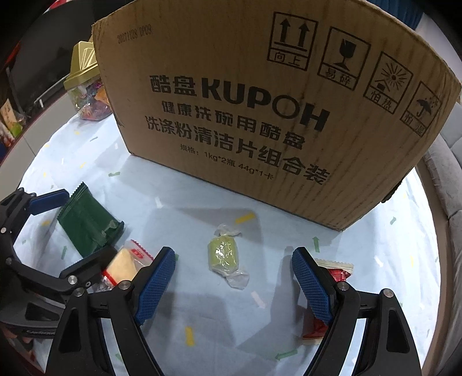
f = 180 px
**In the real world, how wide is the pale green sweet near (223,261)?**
20 millimetres

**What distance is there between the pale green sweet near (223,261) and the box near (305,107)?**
103 millimetres

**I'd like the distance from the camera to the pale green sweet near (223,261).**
115 millimetres

